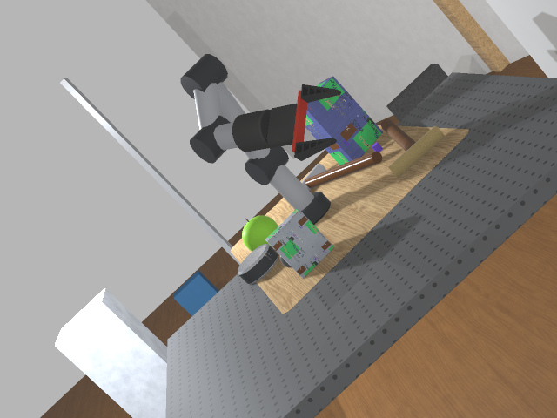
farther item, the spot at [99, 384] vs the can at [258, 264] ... The spot at [99, 384]
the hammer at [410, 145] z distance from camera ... 4.8 ft
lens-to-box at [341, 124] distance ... 5.8 ft
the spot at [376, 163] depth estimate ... 5.3 ft
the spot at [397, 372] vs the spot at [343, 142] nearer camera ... The spot at [343, 142]
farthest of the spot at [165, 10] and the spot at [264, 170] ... The spot at [165, 10]
